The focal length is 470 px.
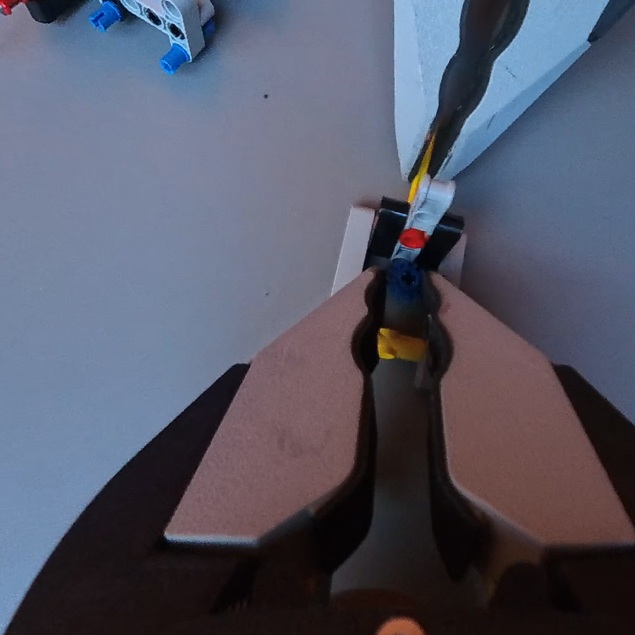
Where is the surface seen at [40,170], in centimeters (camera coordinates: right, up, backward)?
(-8.0, 4.4, -16.1)

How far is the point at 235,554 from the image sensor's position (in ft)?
0.217

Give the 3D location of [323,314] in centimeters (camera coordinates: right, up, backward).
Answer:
(0.3, 0.1, -11.1)

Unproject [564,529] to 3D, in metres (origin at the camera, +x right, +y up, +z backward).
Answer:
(0.034, -0.029, -0.060)

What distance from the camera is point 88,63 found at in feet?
0.560

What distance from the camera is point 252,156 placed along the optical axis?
165 mm

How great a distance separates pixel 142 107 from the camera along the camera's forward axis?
0.168 metres

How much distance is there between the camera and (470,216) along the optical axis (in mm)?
163

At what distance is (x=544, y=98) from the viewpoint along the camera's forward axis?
0.177m

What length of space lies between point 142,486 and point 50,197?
0.374 ft

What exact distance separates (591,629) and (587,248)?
0.488 feet

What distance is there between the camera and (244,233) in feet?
0.520

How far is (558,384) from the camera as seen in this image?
83 millimetres

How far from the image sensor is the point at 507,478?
0.068 m
